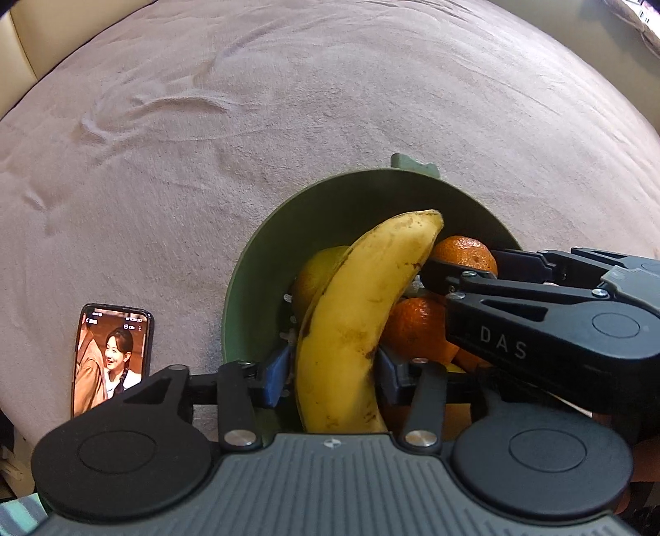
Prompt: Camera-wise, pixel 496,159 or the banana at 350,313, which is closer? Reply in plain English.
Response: Looks like the banana at 350,313.

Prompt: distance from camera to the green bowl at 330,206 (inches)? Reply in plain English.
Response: Roughly 7.1 in from the viewpoint.

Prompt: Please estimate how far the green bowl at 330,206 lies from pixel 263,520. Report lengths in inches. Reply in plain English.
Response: It comes to 6.4 in.

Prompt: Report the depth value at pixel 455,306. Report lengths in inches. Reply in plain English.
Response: Depth: 4.3 in.

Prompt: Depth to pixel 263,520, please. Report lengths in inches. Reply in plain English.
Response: It's roughly 1.6 in from the lens.

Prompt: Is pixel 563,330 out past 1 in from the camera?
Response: Yes.

